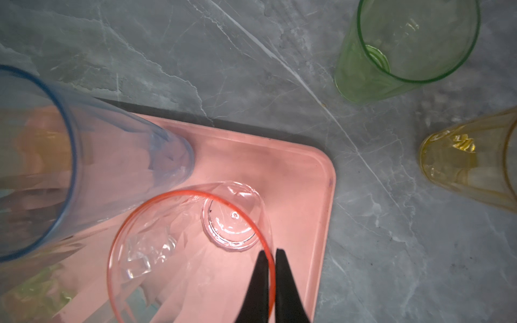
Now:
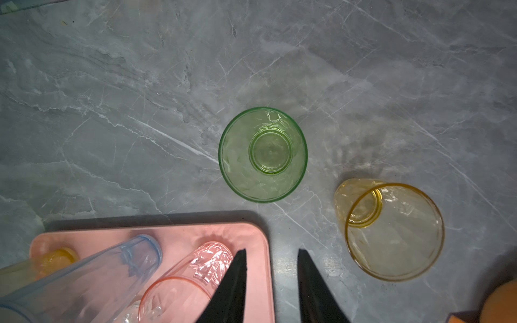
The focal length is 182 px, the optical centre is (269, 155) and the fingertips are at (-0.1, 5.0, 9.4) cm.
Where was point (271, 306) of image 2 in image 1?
[319, 261]
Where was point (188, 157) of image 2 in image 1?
[258, 57]
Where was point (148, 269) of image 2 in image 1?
[171, 173]
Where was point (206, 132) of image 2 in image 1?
[288, 33]
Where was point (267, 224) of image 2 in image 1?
[334, 160]
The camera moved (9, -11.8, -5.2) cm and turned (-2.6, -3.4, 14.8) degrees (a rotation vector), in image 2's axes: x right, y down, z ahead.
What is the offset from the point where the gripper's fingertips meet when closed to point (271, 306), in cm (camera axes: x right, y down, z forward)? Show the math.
Match in image 1: (319, 261)
Lens distortion: small
Corrected for the turn = (319, 261) rotated by (2.6, 3.4, -14.8) degrees = (354, 235)
Parallax in x = 354 - 271 = 83 px
Pixels from centre = 354 - 269 = 85 px
Depth = (focal length * move right - pixels from centre * move ahead) / parallax = (182 * 9 - 85 * (-5.2)) / 83 = (1638 - (-442)) / 83 = 2080 / 83 = 25.1 cm
Right of the camera ≈ 0.2 cm
Down from the camera ≈ 19.6 cm
Offset = (right, down, depth) - fingertips = (0.2, 19.6, 25.1) - (-0.1, 5.0, 9.4) = (0.3, 14.6, 15.7) cm
Between the fingers? no
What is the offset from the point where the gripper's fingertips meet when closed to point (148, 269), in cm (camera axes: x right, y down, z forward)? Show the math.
Match in image 1: (171, 173)
Lens distortion: small
Corrected for the turn = (171, 173) rotated by (2.6, 3.4, -14.8) degrees = (191, 187)
Parallax in y = 187 - 269 = -82 px
Pixels from centre = 187 - 155 = 32 px
Depth = (focal length * move down - pixels from centre * move ahead) / parallax = (182 * (-11.8) - 32 * (-5.2)) / (-82) = (-2147.6 - (-166.4)) / (-82) = -1981.2 / (-82) = 24.2 cm
Right of the camera ≈ -16.3 cm
Down from the camera ≈ 14.3 cm
Offset = (right, down, depth) - fingertips = (-16.3, 14.3, 24.2) - (-0.1, 5.0, 9.4) = (-16.2, 9.3, 14.8) cm
Between the fingers? no
